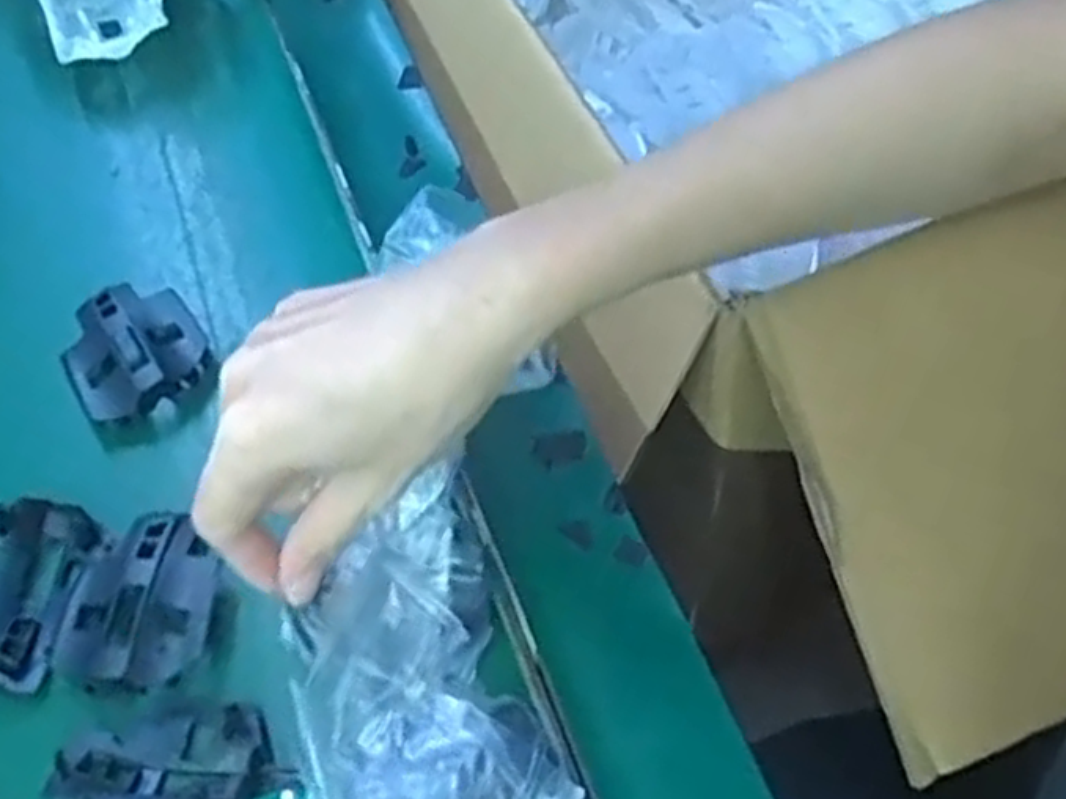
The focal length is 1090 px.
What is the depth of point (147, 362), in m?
0.424
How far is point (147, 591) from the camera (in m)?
0.363
